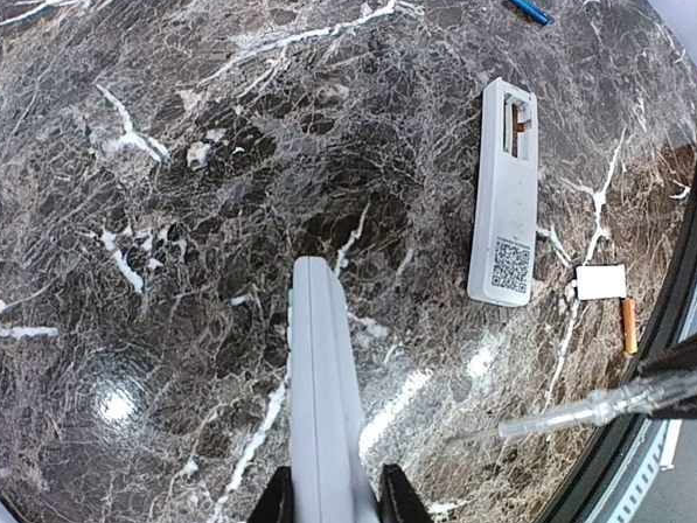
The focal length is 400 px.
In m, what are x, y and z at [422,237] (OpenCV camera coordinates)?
(0.043, -0.014, 0.229)

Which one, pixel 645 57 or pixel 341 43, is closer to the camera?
pixel 341 43

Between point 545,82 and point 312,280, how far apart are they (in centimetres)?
26.5

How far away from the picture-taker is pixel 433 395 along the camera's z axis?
8.64 inches

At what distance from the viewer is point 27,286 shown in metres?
0.168

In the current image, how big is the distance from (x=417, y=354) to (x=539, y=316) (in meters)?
0.094

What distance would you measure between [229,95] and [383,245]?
0.407 feet

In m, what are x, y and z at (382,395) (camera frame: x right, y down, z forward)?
(0.019, 0.073, 0.212)

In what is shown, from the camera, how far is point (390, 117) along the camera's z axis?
0.769 ft

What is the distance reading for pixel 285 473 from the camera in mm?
84

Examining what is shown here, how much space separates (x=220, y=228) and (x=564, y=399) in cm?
25.2

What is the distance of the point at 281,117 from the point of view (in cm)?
21.7

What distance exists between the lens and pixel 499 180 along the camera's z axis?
0.735ft

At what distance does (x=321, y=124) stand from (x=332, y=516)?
201mm

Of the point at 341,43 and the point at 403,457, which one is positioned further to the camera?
the point at 341,43

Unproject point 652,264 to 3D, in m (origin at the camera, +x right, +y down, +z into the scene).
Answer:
(0.271, 0.001, 0.288)

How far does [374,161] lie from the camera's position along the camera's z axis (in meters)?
0.227

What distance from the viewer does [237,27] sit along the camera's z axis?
0.217 m

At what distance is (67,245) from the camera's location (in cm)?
17.7

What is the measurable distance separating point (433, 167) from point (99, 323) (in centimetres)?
21.0

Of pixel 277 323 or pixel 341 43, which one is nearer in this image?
pixel 277 323
